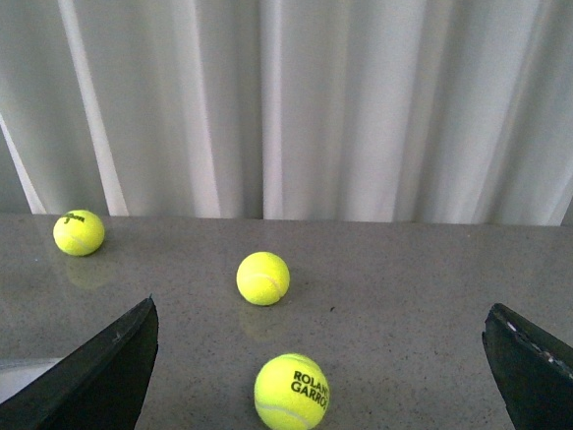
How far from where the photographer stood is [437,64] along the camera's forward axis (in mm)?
600

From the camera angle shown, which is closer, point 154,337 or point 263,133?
point 154,337

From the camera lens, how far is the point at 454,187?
68.4cm

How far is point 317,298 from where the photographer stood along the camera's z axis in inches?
20.36

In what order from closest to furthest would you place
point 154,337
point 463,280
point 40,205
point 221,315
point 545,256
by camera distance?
point 154,337, point 221,315, point 463,280, point 545,256, point 40,205

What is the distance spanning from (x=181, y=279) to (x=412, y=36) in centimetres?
46.3

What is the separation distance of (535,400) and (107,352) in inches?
3.49

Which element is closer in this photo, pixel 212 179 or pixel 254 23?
pixel 254 23

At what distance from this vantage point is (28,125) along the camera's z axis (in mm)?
617

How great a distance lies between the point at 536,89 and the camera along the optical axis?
0.614 meters

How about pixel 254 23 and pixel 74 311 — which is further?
pixel 254 23

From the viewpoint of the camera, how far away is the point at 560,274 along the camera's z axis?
576mm

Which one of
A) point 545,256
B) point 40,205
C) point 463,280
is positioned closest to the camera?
point 463,280

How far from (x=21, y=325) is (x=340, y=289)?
1.328 ft

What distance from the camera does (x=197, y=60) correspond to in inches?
21.86

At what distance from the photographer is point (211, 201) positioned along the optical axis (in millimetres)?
686

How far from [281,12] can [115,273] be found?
16.86 inches

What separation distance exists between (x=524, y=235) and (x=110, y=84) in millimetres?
710

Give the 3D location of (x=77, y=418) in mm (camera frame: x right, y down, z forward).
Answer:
(-37, 36, 68)

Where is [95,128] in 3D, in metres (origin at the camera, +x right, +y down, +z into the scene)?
(-0.294, -0.133, 0.601)

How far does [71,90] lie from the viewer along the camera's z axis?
2.008ft

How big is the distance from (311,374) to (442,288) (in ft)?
0.924

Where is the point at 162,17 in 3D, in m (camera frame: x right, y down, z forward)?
(-0.173, -0.276, 0.547)
